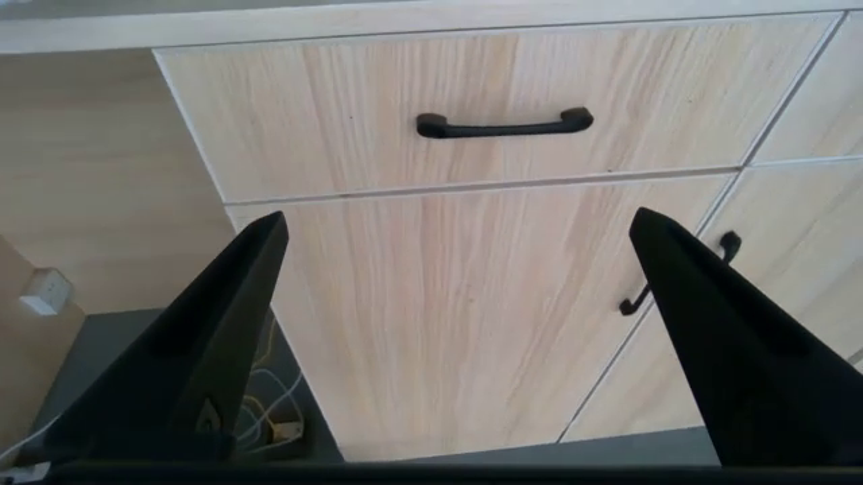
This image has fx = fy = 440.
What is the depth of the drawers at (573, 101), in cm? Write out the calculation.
Actual size ≈ 46.4 cm
Edge pixels: (193, 125), (784, 89)
Size in pixels = √((784 − 193)² + (125 − 89)²) = 592 px
Distance from the camera = focal length × actual size ÷ size in pixels = 440 × 46.4 ÷ 592 = 34.5 cm
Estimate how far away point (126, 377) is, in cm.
6.8
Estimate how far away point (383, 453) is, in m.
0.942
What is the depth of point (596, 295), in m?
0.564
